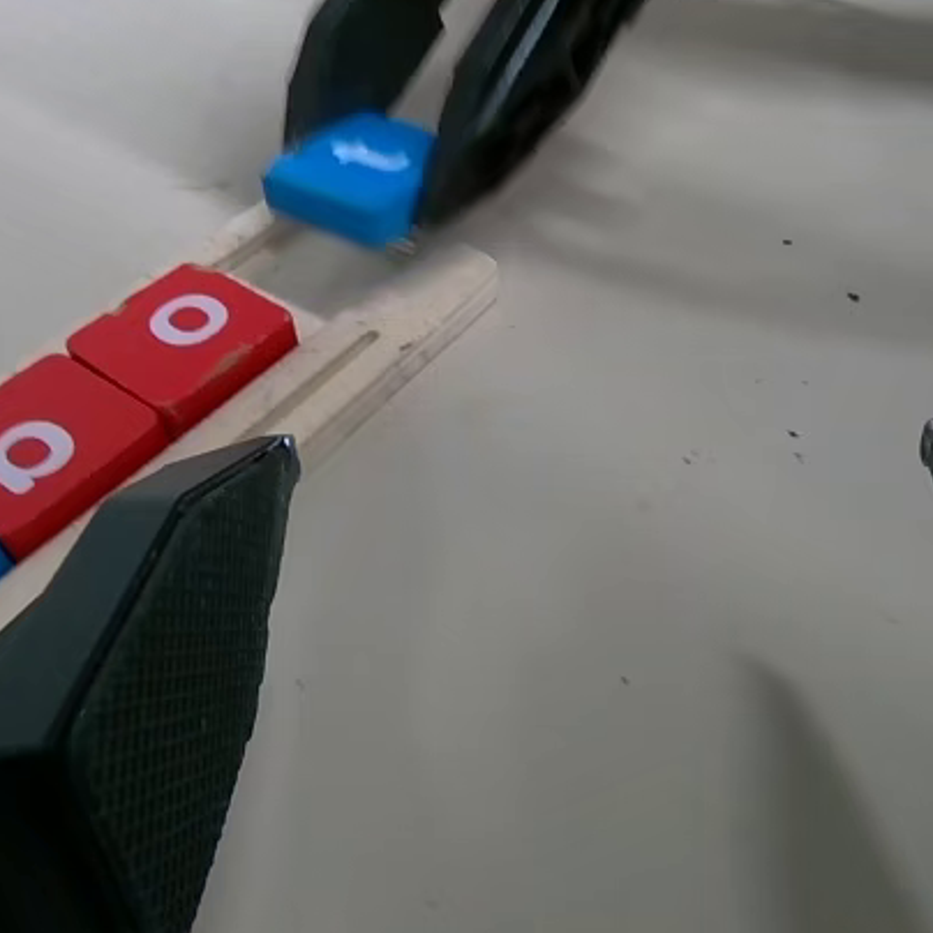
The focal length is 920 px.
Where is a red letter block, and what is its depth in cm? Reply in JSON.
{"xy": [192, 338], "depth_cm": 16.8}
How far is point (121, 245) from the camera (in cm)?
20.4
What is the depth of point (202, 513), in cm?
7.8
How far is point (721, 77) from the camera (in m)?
0.256
